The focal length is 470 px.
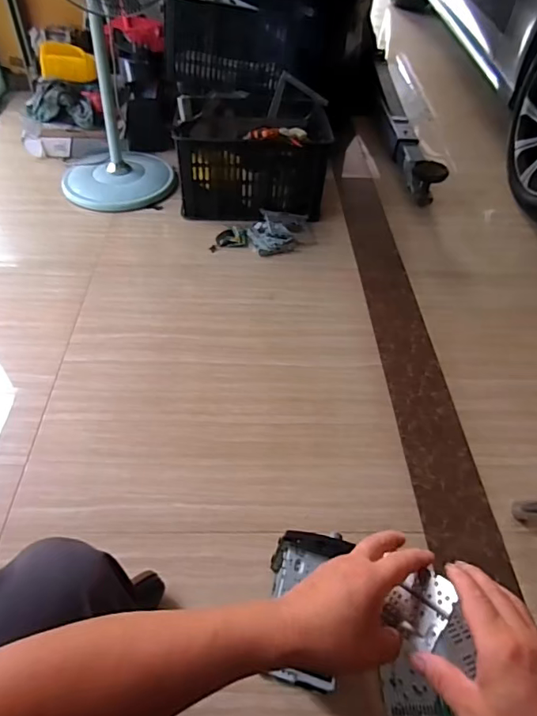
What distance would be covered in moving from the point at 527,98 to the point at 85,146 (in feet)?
5.725

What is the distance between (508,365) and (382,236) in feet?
2.051

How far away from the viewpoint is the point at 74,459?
3.294 feet

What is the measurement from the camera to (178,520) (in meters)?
0.934

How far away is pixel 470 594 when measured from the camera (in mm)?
386

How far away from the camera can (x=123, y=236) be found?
1507 mm

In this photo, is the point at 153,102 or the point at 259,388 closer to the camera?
the point at 259,388

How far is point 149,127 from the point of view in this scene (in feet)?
6.444

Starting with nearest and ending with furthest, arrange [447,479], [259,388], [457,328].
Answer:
[447,479] < [259,388] < [457,328]

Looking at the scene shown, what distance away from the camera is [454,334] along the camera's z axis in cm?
133.2

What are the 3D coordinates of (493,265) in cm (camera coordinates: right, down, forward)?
(78.9, -32.7, 164.9)

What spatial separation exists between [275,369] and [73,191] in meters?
1.113

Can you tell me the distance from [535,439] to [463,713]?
0.874 m

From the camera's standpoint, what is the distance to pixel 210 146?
145.3cm

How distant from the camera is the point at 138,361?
1.172m

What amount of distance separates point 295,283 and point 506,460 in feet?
2.381

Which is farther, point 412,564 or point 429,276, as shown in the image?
point 429,276

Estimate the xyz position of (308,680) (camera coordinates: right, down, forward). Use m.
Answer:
(0.052, 0.419, 0.632)

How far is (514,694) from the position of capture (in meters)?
0.325

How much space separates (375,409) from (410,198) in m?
1.014

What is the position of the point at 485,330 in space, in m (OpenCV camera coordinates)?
(0.607, -0.079, 1.323)

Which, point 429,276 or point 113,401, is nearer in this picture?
point 113,401

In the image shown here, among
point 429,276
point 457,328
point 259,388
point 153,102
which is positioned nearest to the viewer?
point 259,388
